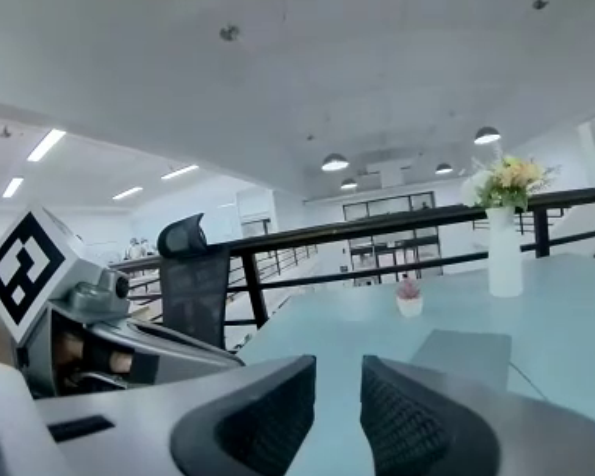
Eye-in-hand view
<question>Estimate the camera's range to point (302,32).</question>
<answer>The range from the camera to point (302,32) is 2.46 metres.</answer>
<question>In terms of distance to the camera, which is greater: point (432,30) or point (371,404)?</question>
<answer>In this photo, of point (432,30) and point (371,404), the more distant one is point (432,30).</answer>
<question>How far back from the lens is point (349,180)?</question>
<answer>Seen from the camera, point (349,180) lies at a depth of 6.12 metres.</answer>
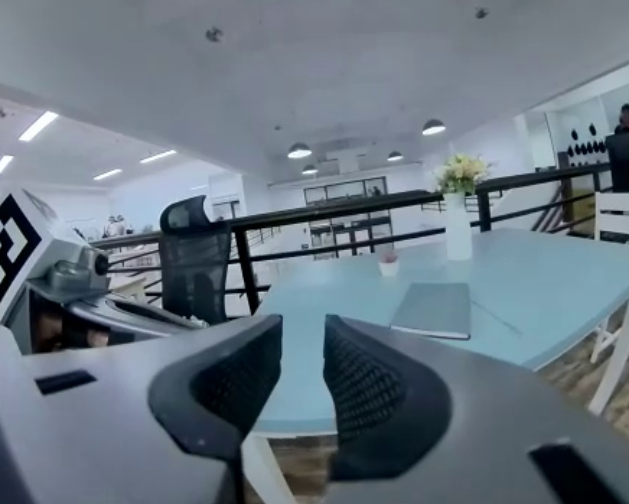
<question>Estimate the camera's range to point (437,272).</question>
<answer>The range from the camera to point (437,272) is 0.65 metres.</answer>
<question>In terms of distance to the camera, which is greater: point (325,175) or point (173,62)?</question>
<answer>In this photo, of point (325,175) and point (173,62), the more distant one is point (325,175).</answer>
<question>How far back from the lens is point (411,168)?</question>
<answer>Seen from the camera, point (411,168) lies at a depth of 6.33 metres.</answer>
